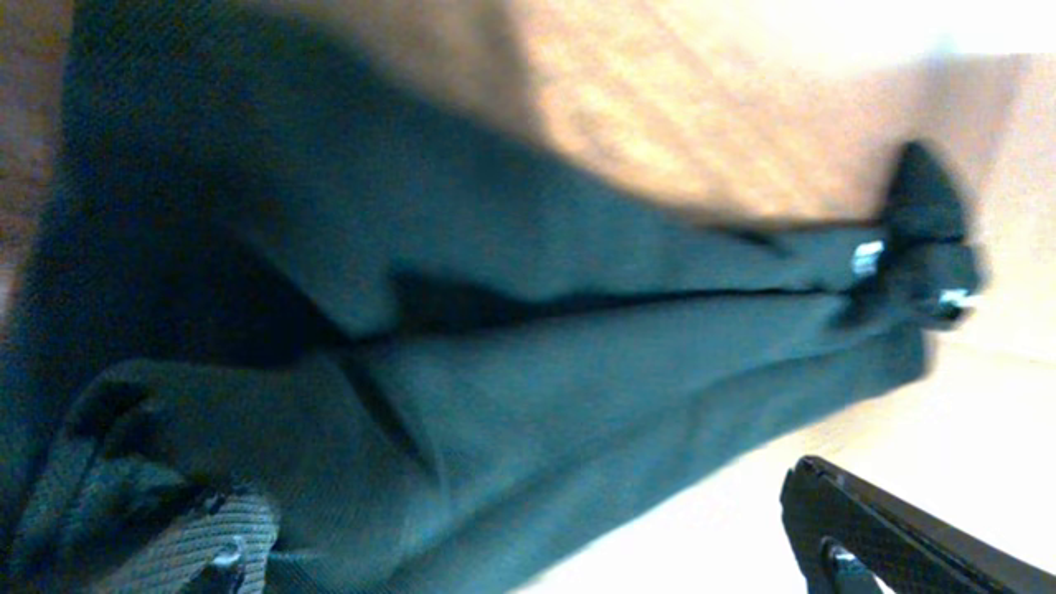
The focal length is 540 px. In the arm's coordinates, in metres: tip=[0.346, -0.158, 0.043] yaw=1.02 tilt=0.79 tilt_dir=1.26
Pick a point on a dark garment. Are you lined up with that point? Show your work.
Dark garment: pixel (386, 353)
Spot straight below the gripper: (406, 410)
Error right in the image: about -0.002 m
Error up in the image: about 0.013 m
Image right, in the arm's axes = (cos(yaw), sin(yaw)) = (cos(1.02), sin(1.02)) = (0.523, 0.852)
Image up, in the arm's axes = (-sin(yaw), cos(yaw)) = (-0.852, 0.523)
Move = error right * image right + error up * image up = -0.002 * (0.523, 0.852) + 0.013 * (-0.852, 0.523) = (-0.012, 0.005) m
New position = tip + move = (0.346, -0.158) + (-0.012, 0.005) = (0.334, -0.153) m
Length of the move = sqrt((-0.012)^2 + 0.005^2) = 0.013 m
Lined up (within 0.02 m)? 0.013 < 0.02, so yes
